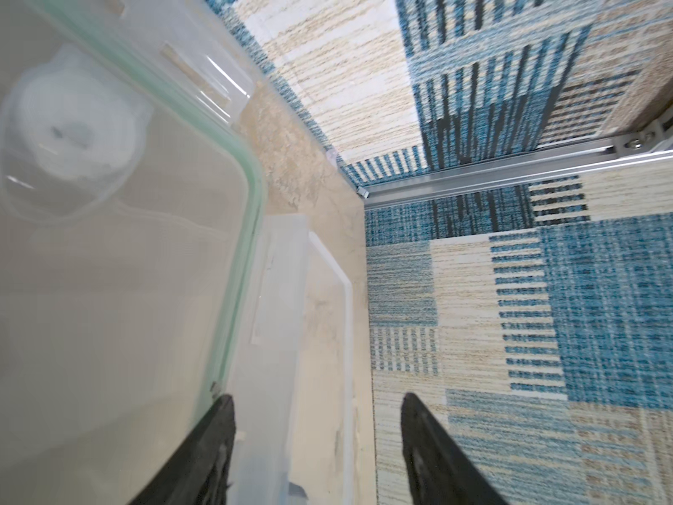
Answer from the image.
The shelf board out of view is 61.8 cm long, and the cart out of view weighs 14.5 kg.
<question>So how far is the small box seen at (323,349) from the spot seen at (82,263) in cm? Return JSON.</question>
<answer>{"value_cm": 21.8}</answer>
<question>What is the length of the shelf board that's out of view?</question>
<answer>The shelf board is 61.8 cm long.</answer>
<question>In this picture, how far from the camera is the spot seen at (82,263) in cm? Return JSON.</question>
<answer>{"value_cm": 9.3}</answer>
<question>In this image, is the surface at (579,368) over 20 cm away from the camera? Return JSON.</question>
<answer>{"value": true}</answer>
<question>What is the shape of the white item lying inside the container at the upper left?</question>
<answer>Round</answer>
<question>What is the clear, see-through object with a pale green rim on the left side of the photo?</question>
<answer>A plastic container</answer>
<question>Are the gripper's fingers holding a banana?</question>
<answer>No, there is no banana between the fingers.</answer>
